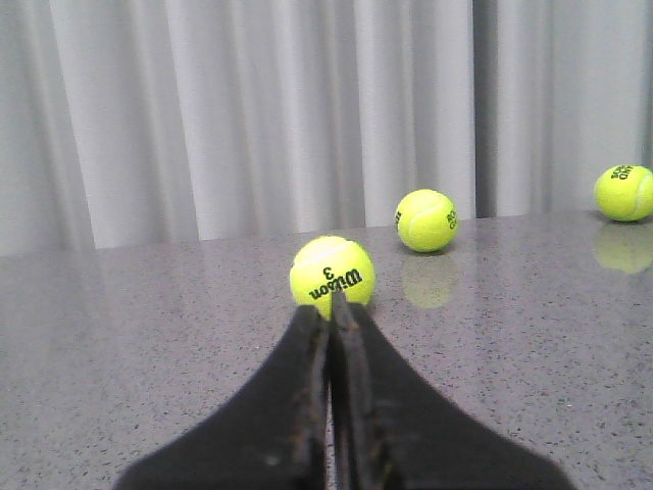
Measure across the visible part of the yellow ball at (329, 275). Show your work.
Real size ≈ 6.6 cm
Edges: (292, 290), (371, 259)
Apparent size = √((371 - 292)² + (290 - 259)²) = 85 px
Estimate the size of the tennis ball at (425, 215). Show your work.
Real size ≈ 6.7 cm
Edges: (425, 189), (425, 251)
Apparent size = 251 - 189 = 62 px
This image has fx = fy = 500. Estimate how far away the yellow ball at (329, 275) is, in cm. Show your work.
Depth = focal length × real size / apparent size = 500 × 6.6 / 85 = 38.8 cm
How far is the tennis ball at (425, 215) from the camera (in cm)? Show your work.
Depth = focal length × real size / apparent size = 500 × 6.7 / 62 = 54.0 cm
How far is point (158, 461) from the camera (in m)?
0.058
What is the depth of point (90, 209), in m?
0.658
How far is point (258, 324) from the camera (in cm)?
40.8
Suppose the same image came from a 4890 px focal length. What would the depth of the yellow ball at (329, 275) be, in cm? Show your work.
Depth = focal length × real size / apparent size = 4890 × 6.6 / 85 = 379.7 cm
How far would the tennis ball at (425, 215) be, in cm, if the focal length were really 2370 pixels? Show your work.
Depth = focal length × real size / apparent size = 2370 × 6.7 / 62 = 256.1 cm
